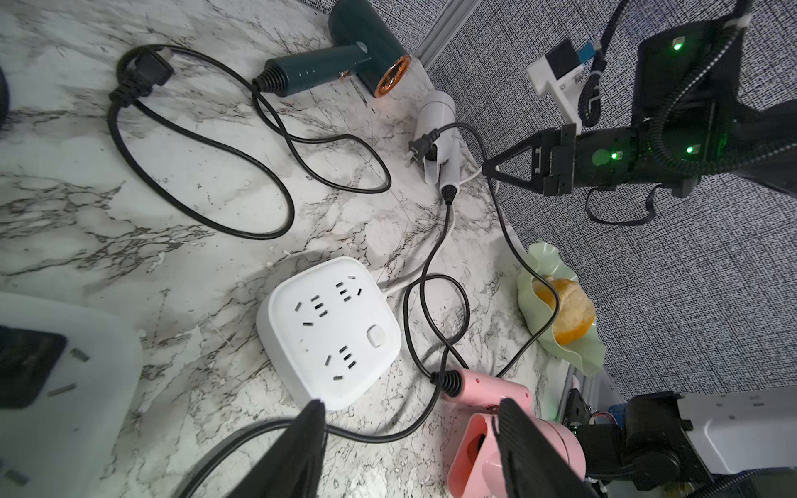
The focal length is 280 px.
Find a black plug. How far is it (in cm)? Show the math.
Location: (150, 71)
Opposite edges: (119, 105), (162, 56)
Span in pixels = sqrt((162 - 119)^2 + (105 - 56)^2) = 65 px
True span: about 4.7 cm
Distance = focal length * true span / span in pixels = 280 * 4.7 / 65 = 20.2 cm
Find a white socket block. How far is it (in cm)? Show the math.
Location: (328, 325)
Opposite edges: (297, 274), (363, 393)
Span in pixels = sqrt((363 - 297)^2 + (393 - 274)^2) = 136 px
True span: about 9.4 cm
Distance = focal length * true span / span in pixels = 280 * 9.4 / 136 = 19.4 cm
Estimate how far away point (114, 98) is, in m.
0.190
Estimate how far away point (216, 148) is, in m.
0.231
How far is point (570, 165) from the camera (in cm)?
27.7
